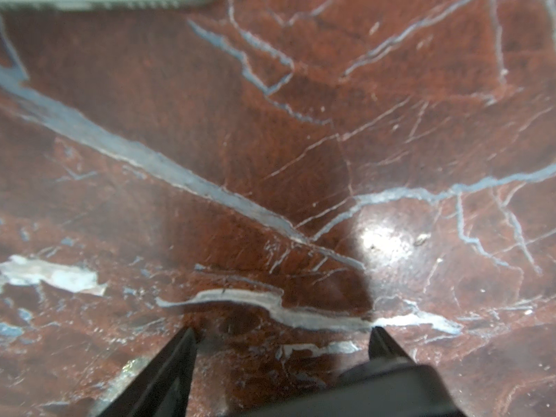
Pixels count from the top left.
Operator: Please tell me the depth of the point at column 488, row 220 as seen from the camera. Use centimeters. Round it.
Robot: 8cm
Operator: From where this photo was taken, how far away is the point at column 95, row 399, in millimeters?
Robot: 116mm
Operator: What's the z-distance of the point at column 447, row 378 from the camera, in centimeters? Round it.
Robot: 12cm
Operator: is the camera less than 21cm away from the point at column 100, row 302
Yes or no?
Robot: yes
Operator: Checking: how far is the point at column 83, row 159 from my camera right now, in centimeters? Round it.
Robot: 6cm
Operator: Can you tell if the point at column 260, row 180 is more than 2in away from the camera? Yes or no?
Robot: yes
